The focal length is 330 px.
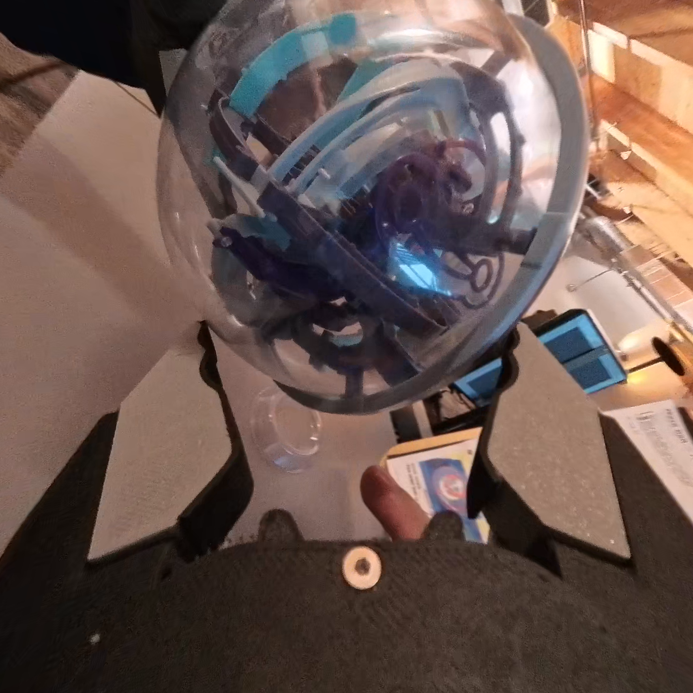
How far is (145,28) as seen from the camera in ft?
0.564

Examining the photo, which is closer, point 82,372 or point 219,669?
point 219,669

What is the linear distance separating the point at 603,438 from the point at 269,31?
13.8 centimetres

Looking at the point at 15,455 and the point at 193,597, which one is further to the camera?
the point at 15,455

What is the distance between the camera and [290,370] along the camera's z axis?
11.0 cm

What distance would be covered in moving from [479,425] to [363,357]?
963 millimetres

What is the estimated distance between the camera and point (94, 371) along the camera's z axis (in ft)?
0.917

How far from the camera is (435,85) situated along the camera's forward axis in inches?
3.39

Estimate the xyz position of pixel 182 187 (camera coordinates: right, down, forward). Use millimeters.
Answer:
(-50, -49, 103)

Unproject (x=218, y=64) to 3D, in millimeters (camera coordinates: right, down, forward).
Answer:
(-37, -82, 96)

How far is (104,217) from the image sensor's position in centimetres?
35.8

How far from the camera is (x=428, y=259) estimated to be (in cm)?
9.1

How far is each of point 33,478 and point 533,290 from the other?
0.996 feet

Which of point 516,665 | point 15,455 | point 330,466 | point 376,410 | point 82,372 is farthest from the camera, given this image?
point 330,466

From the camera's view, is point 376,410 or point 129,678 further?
point 376,410

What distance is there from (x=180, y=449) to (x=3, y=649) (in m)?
0.035

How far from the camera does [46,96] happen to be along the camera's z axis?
1342 mm

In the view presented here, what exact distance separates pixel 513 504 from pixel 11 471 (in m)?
0.290

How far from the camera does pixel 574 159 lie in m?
0.083

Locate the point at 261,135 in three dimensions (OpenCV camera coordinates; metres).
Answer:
(-0.023, -0.058, 0.091)

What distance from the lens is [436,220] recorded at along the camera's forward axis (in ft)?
0.296

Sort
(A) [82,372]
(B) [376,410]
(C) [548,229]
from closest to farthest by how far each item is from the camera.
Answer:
(C) [548,229] < (B) [376,410] < (A) [82,372]

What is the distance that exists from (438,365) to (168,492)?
7.3 centimetres
